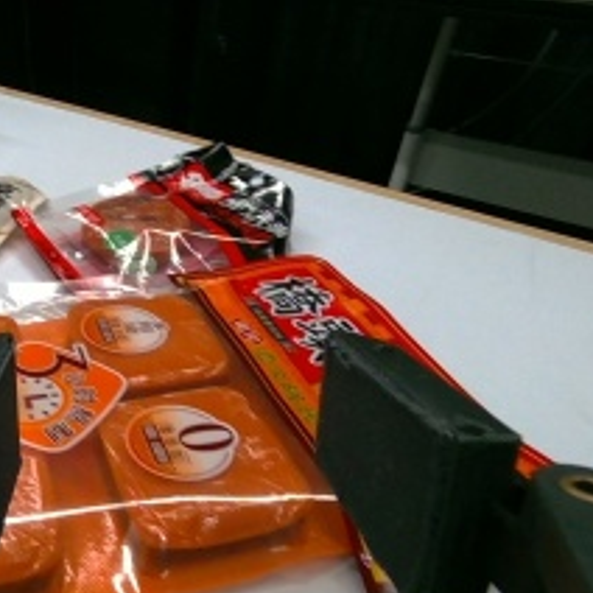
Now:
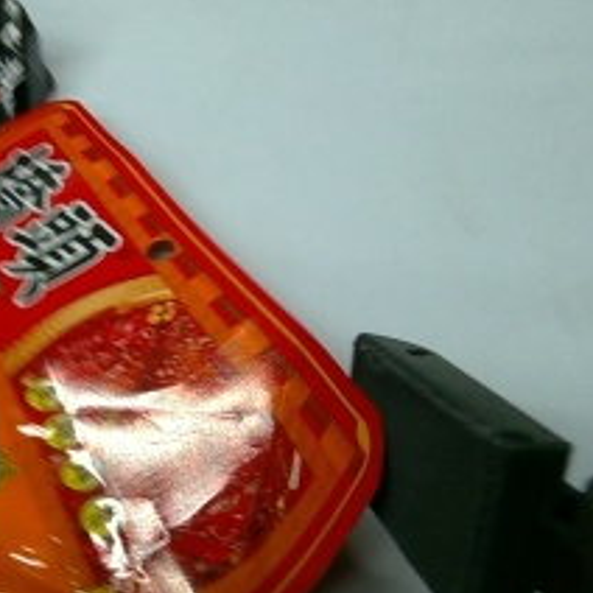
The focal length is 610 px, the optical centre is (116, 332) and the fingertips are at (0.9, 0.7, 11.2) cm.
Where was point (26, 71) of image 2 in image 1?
[287, 231]
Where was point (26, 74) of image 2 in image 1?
[287, 232]
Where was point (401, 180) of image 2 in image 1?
[542, 381]
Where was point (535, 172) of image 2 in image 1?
out of view
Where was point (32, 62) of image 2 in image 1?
[290, 227]
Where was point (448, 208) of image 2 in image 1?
[573, 405]
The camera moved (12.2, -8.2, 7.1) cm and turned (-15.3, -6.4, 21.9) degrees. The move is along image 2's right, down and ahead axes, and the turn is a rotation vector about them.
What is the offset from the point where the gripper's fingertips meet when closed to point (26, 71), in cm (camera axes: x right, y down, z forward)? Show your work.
In image 1: (287, 231)
Lens distortion: small
With the camera's turn undone = (287, 231) rotated by (15.3, 6.4, -21.9) degrees = (292, -34)
Parallax in x = 292 - 26 = 266 px
Pixels from centre = 292 - 116 = 176 px
Depth = (focal length * move right - pixels from centre * move ahead) / parallax = (610 * 12.2 - 176 * 7.1) / 266 = (7442 - 1249.6) / 266 = 6192.4 / 266 = 23.3 cm
Right of the camera = (x - centre x) * depth / focal length = (26 - 116) * 23.3 / 610 = -3.4 cm
Down from the camera = (y - centre y) * depth / focal length = (71 - 332) * 23.3 / 610 = -10.0 cm
From the fingertips = (right, down, depth) - fingertips = (-3.4, -10.0, 23.3) - (0.9, 0.7, 11.2) = (-4.3, -10.7, 12.1) cm
Would the fingertips close on that exact spot? no
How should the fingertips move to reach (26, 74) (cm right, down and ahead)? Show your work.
In image 1: (287, 232)
Lens distortion: small
With the camera's turn undone = (287, 232) rotated by (15.3, 6.4, -21.9) degrees = (292, -32)
Parallax in x = 292 - 26 = 266 px
Pixels from centre = 292 - 116 = 176 px
Depth = (focal length * move right - pixels from centre * move ahead) / parallax = (610 * 12.2 - 176 * 7.1) / 266 = (7442 - 1249.6) / 266 = 6192.4 / 266 = 23.3 cm
Right of the camera = (x - centre x) * depth / focal length = (26 - 116) * 23.3 / 610 = -3.4 cm
Down from the camera = (y - centre y) * depth / focal length = (74 - 332) * 23.3 / 610 = -9.9 cm
From the fingertips = (right, down, depth) - fingertips = (-3.4, -9.9, 23.3) - (0.9, 0.7, 11.2) = (-4.3, -10.6, 12.1) cm
Would the fingertips close on that exact spot? no
